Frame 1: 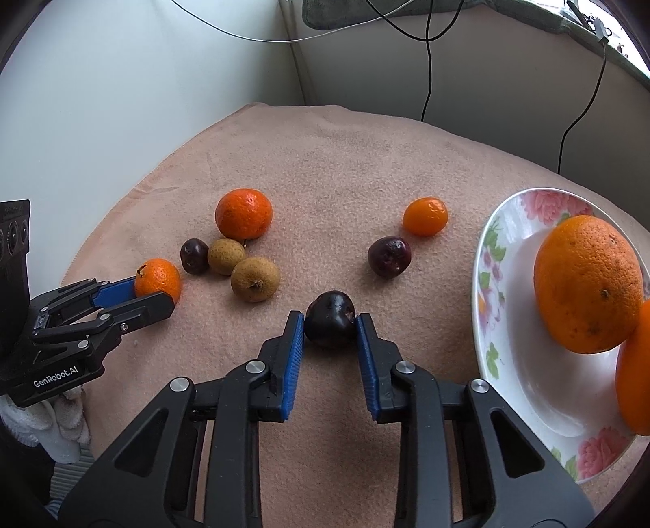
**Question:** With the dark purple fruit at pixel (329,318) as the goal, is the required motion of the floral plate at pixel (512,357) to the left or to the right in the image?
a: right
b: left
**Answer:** b

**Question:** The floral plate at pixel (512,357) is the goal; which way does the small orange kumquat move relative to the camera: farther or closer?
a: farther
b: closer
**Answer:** b

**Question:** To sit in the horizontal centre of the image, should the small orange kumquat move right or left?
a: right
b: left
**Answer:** b

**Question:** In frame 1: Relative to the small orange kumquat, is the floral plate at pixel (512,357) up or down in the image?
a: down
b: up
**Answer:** a

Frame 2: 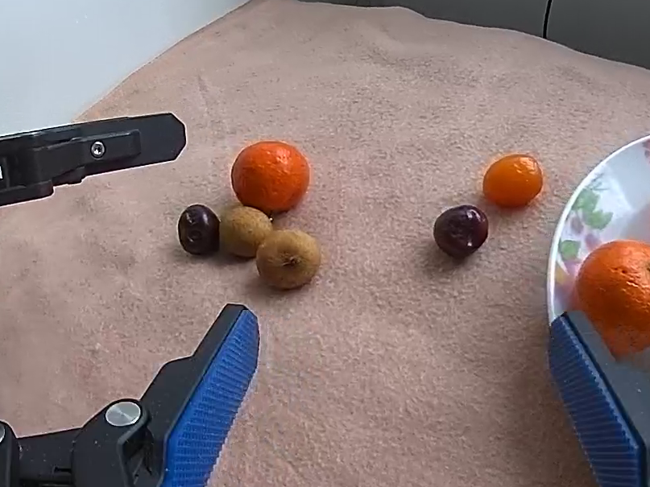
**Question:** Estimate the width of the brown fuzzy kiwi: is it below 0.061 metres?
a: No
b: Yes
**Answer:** b

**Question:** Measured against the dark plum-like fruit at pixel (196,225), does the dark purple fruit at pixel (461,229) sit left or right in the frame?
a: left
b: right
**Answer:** b

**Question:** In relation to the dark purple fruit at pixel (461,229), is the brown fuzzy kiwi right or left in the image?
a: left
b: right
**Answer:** a

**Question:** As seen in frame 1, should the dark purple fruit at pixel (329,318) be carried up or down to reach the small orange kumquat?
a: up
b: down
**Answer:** a

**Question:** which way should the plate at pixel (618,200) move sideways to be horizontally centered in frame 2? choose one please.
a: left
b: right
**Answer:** a

